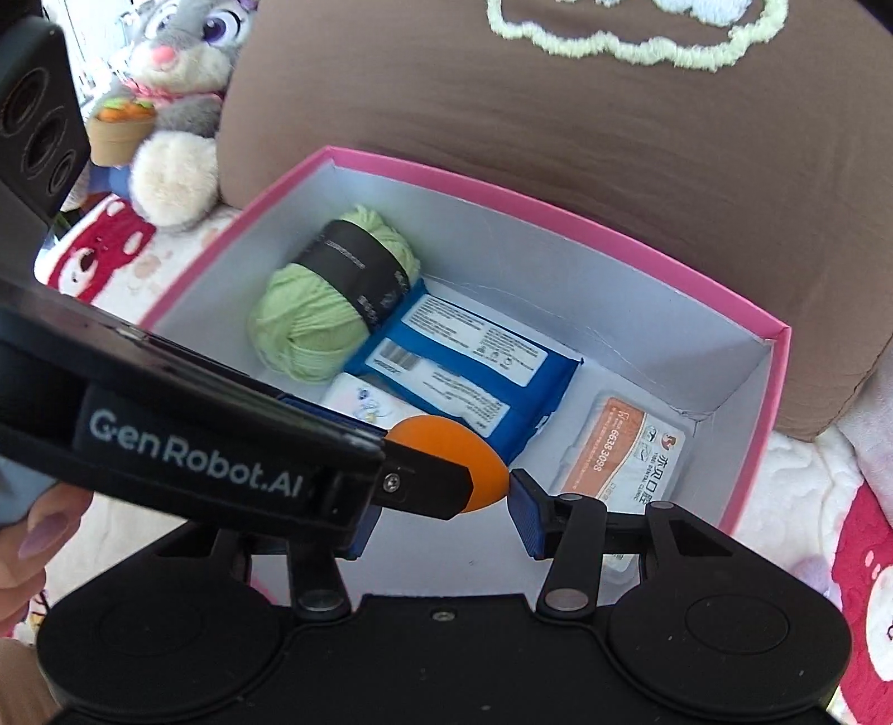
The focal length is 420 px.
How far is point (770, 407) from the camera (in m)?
0.12
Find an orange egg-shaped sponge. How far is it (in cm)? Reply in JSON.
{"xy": [438, 436], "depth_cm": 14.0}
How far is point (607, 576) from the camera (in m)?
0.18
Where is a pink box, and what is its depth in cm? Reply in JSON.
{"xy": [662, 336], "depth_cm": 19.1}
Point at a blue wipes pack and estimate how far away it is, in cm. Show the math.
Location: (454, 363)
Edge pixels: (385, 322), (549, 415)
Size in pixels = √((549 - 385)² + (415 - 322)²) = 189 px
Actual size ≈ 11.9 cm
Distance from the camera = focal length × actual size / size in pixels = 420 × 11.9 / 189 = 26.4 cm
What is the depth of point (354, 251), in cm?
23.8
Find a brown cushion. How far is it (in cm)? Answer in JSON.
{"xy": [754, 169], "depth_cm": 11.7}
